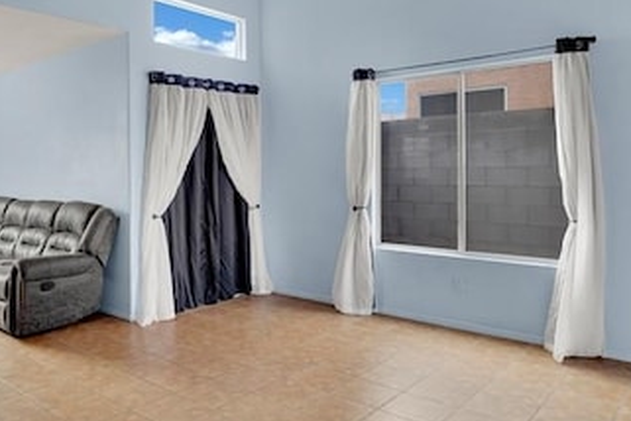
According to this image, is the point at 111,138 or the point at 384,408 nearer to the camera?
the point at 384,408

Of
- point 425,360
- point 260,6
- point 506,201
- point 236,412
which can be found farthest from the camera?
point 260,6

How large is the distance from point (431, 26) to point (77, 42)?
123 inches

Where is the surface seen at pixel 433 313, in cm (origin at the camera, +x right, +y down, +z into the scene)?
(94, 86, 487)

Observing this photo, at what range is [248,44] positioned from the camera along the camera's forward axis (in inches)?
218

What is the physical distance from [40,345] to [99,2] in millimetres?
2753

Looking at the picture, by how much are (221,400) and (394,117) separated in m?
3.07

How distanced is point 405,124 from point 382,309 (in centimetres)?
169

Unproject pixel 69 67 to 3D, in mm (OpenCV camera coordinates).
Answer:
(-2438, -1419, 4831)

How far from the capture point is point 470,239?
477 centimetres

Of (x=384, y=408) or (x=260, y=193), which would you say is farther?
(x=260, y=193)

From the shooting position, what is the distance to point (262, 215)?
227 inches

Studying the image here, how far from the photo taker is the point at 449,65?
4.65 meters

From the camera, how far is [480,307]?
15.3 ft

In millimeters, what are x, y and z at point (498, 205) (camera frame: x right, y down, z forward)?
(1409, -56, 4675)

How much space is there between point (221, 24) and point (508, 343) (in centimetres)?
388

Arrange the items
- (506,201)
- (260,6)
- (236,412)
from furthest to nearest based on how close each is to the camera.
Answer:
(260,6)
(506,201)
(236,412)

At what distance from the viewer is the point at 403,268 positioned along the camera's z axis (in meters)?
4.99

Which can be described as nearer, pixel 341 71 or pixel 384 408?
pixel 384 408

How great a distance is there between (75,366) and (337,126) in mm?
3201

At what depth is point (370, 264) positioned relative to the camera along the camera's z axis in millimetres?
5065

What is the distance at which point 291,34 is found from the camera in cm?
545

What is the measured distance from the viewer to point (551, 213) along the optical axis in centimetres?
451
